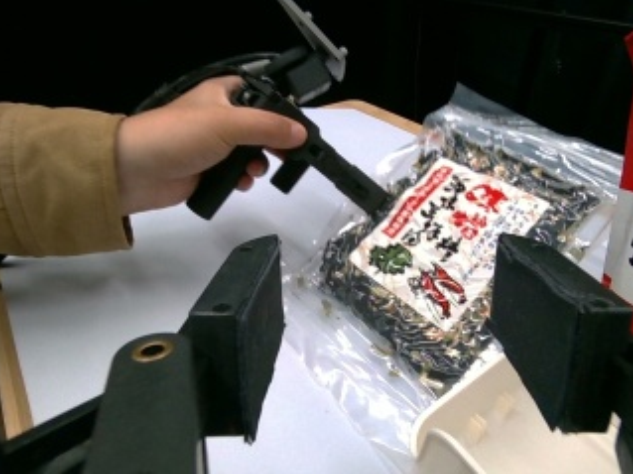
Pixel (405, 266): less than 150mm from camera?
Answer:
No
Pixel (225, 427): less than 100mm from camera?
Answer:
Yes
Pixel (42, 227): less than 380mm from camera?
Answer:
Yes
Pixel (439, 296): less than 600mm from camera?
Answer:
Yes
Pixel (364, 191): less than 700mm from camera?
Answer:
Yes
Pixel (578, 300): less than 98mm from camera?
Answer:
Yes
